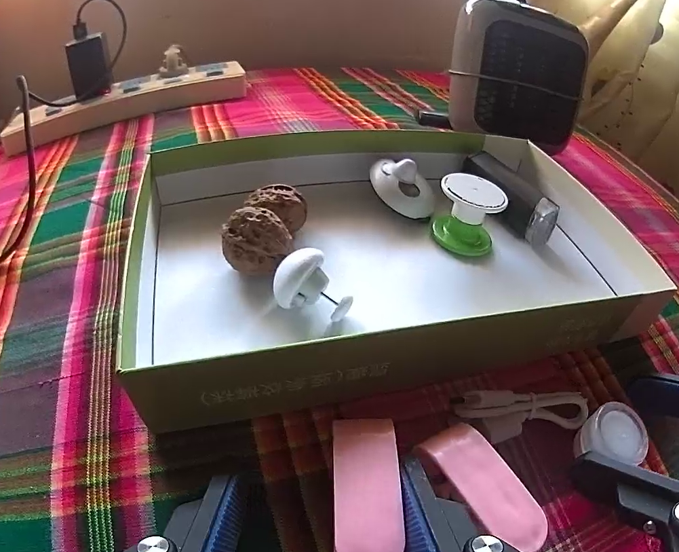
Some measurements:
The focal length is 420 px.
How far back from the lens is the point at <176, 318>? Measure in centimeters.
about 15.8 cm
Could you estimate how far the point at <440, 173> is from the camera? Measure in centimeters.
about 25.6 cm
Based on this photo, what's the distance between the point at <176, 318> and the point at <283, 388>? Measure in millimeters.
about 64 mm
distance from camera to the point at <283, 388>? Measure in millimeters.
about 120 mm
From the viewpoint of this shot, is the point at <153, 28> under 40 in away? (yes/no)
yes
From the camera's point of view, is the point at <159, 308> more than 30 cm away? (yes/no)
no
